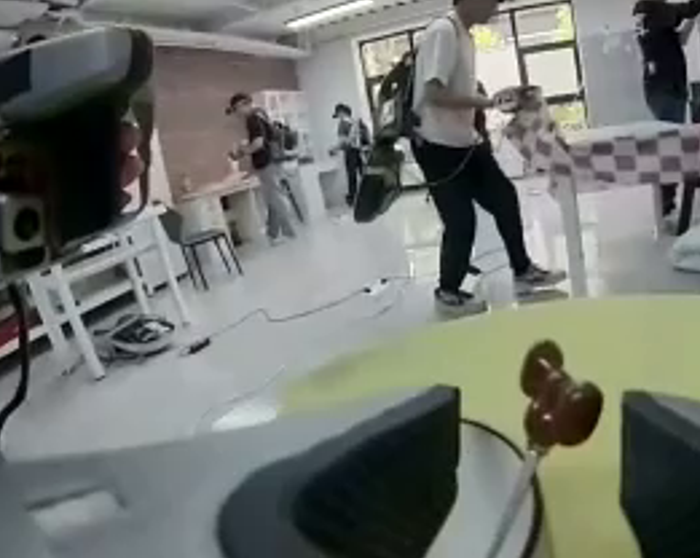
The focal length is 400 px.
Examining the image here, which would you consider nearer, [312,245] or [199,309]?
[199,309]

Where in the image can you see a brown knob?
(553,403)

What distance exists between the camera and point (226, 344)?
264.6cm

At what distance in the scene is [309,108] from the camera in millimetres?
6105

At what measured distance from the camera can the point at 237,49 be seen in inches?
214.41

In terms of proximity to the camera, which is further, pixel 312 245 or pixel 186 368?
pixel 312 245

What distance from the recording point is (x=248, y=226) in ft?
16.975

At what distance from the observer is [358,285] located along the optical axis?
299.6 cm

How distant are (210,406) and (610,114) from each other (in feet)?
17.486

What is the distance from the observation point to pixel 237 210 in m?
5.150

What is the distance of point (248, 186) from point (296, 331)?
282.6 cm

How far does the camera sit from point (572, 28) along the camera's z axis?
399.3 centimetres

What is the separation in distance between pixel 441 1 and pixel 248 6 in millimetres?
2487

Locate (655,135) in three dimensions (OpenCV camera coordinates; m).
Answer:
(1.122, -0.527, 1.156)

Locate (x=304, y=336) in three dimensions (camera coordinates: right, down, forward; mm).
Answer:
(-259, 322, 2465)

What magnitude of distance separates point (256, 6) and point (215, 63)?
3.547ft

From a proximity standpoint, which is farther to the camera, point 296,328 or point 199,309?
point 199,309

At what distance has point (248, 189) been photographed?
16.307 feet
